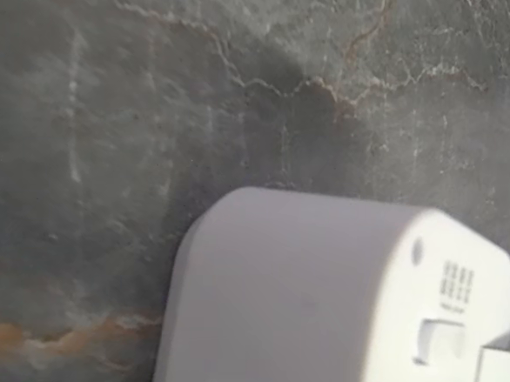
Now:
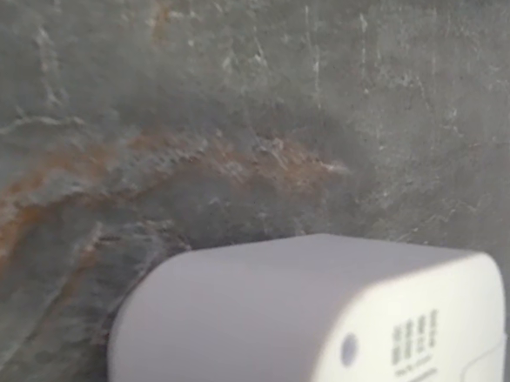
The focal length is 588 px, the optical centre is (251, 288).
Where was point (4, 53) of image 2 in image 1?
[266, 140]
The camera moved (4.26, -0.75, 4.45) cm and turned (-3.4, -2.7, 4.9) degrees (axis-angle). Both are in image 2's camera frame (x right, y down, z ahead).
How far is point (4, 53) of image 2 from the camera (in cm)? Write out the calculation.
Same point in image 1: (266, 140)
Lens distortion: small, but non-square pixels can throw off triangulation
Depth ~ 8.6 cm
